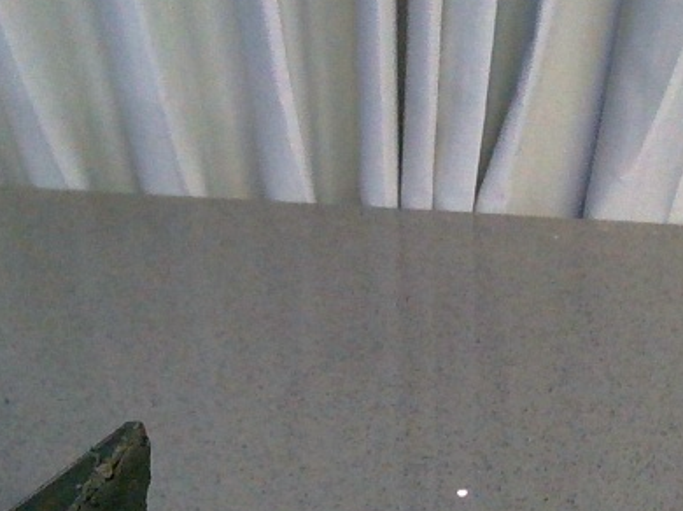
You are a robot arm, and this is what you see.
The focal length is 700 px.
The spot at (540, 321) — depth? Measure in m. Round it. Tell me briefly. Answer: It's roughly 0.51m from the lens.
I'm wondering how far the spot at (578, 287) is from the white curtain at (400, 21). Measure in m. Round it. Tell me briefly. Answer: ~0.27m
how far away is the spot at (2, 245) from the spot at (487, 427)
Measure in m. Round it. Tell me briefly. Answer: Approximately 0.49m.
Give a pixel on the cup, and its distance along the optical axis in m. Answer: I can't spot any cup.
